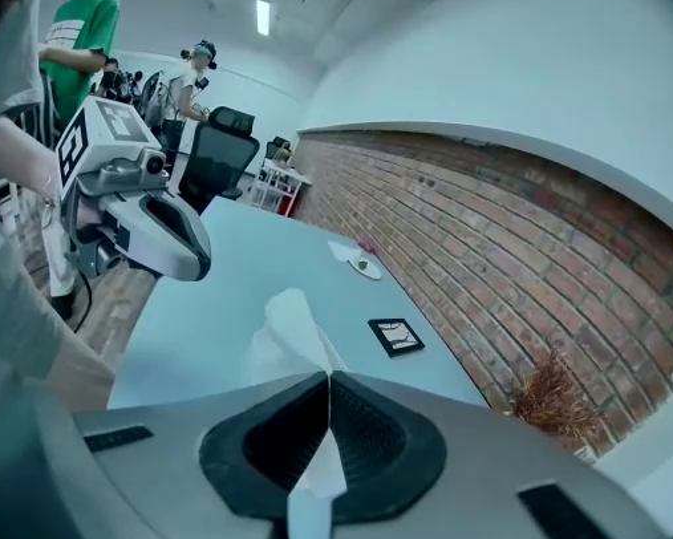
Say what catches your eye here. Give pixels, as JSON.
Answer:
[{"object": "tissue", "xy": [294, 327]}]

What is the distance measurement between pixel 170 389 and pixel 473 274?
0.799 meters

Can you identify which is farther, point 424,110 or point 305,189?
point 305,189

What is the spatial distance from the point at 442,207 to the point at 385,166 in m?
0.556

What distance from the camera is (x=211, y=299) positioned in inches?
13.50

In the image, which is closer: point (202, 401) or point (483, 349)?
point (202, 401)

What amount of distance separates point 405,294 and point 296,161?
3678 millimetres

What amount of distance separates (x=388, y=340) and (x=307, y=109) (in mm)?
4751

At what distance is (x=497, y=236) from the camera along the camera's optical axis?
1.799 feet

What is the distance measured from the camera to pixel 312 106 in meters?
3.170

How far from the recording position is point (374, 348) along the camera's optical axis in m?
0.451

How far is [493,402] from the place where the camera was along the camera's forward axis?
428 millimetres

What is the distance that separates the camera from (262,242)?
0.603 meters

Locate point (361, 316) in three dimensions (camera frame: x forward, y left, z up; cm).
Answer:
(53.2, -6.9, -12.8)

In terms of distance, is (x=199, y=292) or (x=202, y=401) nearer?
(x=202, y=401)

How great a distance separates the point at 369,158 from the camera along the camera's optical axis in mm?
1320

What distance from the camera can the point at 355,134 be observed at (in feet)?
5.319

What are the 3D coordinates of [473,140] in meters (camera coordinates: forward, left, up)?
(0.631, -0.542, 0.515)
